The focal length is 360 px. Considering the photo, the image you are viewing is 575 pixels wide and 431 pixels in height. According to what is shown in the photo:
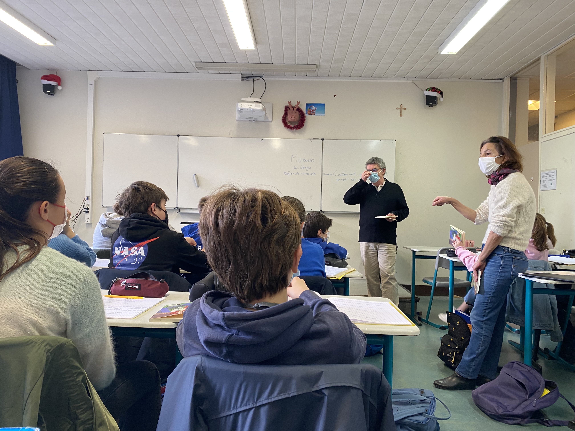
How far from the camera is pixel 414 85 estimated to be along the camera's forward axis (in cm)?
450

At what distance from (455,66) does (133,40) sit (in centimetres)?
356

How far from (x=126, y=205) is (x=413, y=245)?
3.57 m

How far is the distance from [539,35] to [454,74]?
1026 millimetres

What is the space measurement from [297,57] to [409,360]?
10.5 ft

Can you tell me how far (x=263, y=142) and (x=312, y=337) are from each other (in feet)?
13.3

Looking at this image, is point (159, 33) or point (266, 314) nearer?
point (266, 314)

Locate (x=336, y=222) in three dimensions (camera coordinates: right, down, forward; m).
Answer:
(0.62, 0.09, 4.56)

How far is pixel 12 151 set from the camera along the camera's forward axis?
4324 mm

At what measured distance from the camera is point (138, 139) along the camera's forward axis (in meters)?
4.53

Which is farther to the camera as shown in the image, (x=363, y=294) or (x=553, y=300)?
(x=363, y=294)

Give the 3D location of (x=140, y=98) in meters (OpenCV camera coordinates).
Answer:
(-1.89, -1.50, 4.57)

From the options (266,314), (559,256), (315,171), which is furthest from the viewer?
(315,171)

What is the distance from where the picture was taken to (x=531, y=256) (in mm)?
2750

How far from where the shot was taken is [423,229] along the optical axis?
4562mm

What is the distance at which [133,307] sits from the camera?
1.41 meters

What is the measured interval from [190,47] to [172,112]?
1025 millimetres

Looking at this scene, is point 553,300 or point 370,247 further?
point 370,247

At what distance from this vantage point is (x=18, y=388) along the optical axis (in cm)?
64

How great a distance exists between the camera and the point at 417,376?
230 centimetres

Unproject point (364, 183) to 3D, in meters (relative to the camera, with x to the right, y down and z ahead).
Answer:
(0.79, -0.33, 3.68)

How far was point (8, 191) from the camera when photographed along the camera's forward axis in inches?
36.9

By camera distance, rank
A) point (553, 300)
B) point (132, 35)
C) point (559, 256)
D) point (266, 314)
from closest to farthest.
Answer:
point (266, 314) < point (553, 300) < point (559, 256) < point (132, 35)
